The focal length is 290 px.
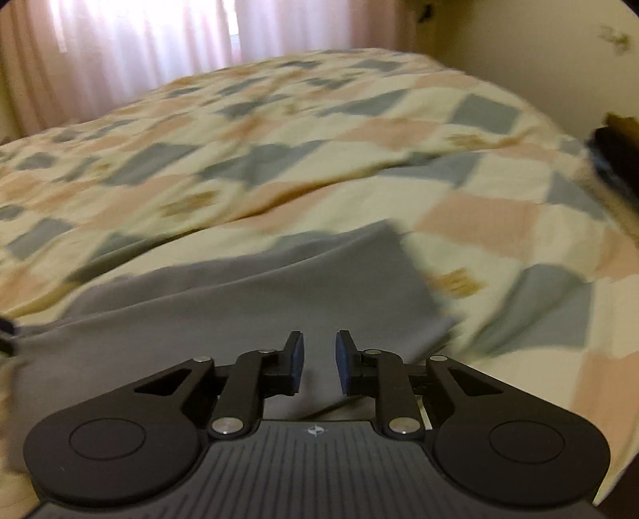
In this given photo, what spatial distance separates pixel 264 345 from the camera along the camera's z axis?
0.665 ft

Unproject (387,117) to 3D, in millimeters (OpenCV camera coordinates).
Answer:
(138, -295, 514)

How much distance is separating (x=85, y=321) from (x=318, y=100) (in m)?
0.643

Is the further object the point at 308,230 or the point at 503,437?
the point at 308,230

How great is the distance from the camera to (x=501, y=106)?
49.7cm

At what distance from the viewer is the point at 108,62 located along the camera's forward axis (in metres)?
1.060

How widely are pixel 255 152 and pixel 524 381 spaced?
472mm

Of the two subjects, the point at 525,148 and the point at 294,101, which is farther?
the point at 294,101

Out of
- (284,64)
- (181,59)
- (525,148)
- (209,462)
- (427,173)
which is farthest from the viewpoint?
(181,59)

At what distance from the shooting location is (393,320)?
0.199 m

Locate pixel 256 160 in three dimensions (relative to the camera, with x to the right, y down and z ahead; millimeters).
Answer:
(-94, -170, 439)

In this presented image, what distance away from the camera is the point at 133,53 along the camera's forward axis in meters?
1.099

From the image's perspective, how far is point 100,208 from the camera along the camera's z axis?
0.416 metres

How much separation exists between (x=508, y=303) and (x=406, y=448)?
0.813 feet

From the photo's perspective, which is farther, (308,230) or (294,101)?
(294,101)

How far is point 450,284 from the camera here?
0.243 m

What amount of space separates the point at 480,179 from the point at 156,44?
69.39 inches

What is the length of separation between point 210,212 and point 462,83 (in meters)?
0.621

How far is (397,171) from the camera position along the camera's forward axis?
0.391 m

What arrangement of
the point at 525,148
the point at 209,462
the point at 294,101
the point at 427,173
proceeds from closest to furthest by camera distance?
1. the point at 209,462
2. the point at 427,173
3. the point at 525,148
4. the point at 294,101

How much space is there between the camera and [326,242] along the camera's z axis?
0.789 feet

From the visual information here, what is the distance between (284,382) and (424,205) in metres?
0.281

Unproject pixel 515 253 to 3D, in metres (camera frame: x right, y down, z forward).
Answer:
(0.219, -0.017, 0.276)
